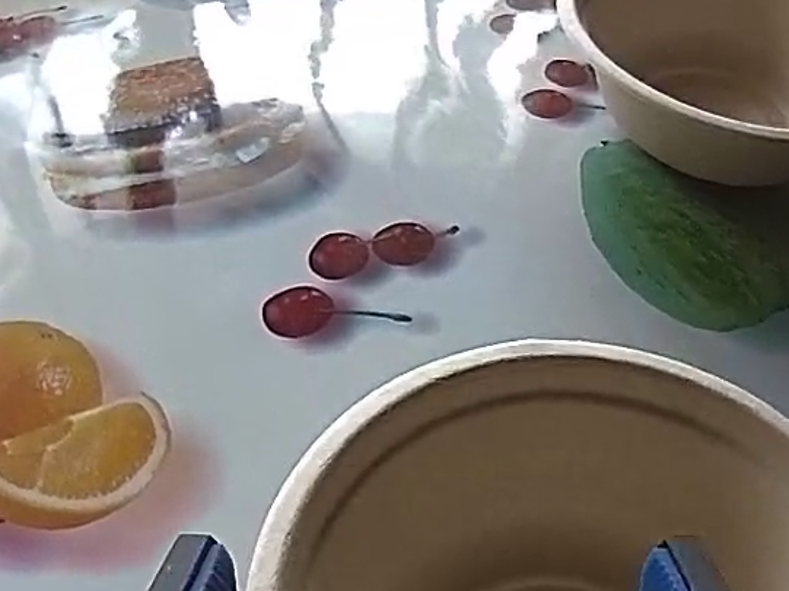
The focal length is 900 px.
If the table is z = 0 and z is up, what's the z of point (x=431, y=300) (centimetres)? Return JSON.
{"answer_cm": 0.0}
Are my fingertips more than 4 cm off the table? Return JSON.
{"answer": true}
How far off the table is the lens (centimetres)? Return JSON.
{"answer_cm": 19.4}
